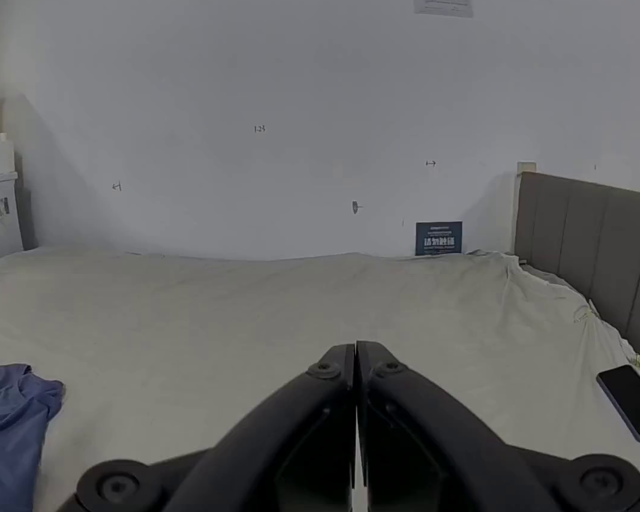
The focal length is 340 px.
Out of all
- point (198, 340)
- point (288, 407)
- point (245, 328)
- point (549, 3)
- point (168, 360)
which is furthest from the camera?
point (549, 3)

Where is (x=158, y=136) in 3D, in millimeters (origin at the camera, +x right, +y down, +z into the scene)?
(-642, -434, 1183)

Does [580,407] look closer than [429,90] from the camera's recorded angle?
Yes

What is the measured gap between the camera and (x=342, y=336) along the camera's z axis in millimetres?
700

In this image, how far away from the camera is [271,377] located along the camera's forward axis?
0.58 metres

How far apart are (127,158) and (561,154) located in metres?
1.74

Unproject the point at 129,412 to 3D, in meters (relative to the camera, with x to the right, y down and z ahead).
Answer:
(-0.309, 0.261, 0.471)

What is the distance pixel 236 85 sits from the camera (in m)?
1.10

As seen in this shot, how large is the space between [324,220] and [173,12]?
1.02 metres

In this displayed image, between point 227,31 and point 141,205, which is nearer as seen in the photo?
point 227,31

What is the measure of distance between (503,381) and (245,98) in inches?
45.00

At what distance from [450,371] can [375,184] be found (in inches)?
30.21

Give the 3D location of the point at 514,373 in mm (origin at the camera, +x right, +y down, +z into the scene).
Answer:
(326, 217, 508)

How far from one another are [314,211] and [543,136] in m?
0.93

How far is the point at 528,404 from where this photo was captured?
438 mm

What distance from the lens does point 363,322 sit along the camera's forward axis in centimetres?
75.0

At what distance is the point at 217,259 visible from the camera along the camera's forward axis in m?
1.22

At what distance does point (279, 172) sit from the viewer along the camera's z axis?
3.885 feet

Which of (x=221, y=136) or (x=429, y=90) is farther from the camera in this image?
(x=221, y=136)

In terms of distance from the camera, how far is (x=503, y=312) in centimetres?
70.3

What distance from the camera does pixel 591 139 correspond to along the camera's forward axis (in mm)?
1023

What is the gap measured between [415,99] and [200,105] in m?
0.79

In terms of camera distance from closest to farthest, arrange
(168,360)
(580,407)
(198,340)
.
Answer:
1. (580,407)
2. (168,360)
3. (198,340)
